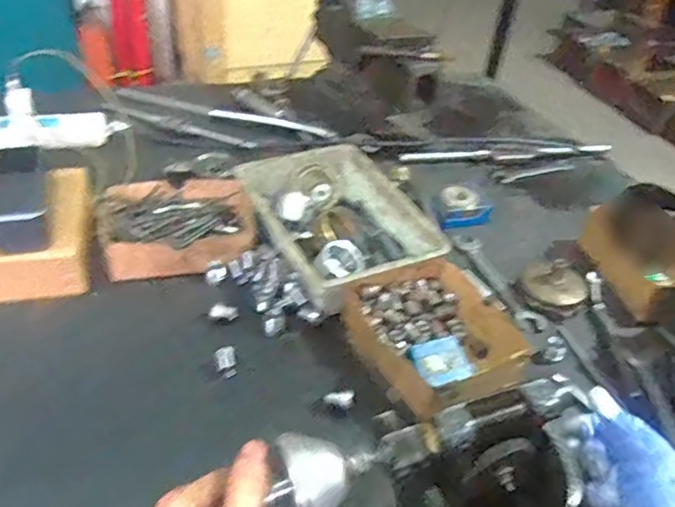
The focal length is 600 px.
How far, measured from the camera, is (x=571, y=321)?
68.1 cm

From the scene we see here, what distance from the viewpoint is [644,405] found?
1.957 feet

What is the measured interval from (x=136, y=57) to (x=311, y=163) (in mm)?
1738

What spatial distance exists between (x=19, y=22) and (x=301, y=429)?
2.12 meters

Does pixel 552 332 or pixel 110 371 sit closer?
pixel 110 371

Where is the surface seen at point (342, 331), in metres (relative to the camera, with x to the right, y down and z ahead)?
(0.005, 0.084, 0.642)

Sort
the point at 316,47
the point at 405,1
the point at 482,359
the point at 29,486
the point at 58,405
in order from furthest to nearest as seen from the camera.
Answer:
the point at 405,1 → the point at 316,47 → the point at 482,359 → the point at 58,405 → the point at 29,486

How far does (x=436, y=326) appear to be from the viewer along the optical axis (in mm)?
656

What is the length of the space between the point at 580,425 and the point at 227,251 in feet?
1.33

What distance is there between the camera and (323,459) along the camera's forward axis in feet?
1.08

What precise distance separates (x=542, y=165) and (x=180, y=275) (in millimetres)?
622

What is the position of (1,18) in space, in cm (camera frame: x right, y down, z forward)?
(-115.8, -80.8, 206.2)

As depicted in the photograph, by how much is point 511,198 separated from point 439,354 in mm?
392

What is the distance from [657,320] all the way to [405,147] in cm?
45.2

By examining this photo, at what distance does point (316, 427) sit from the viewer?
542 mm

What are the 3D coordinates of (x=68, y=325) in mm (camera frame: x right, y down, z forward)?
(-275, 73, 613)

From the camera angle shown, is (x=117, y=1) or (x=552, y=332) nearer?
(x=552, y=332)

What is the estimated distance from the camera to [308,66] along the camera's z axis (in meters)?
1.24

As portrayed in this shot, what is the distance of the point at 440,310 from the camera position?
66.2 centimetres

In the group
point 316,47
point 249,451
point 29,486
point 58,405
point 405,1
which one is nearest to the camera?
point 249,451

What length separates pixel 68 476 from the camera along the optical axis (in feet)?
1.71

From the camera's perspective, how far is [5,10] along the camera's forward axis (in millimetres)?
2056

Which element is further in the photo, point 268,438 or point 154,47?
point 154,47
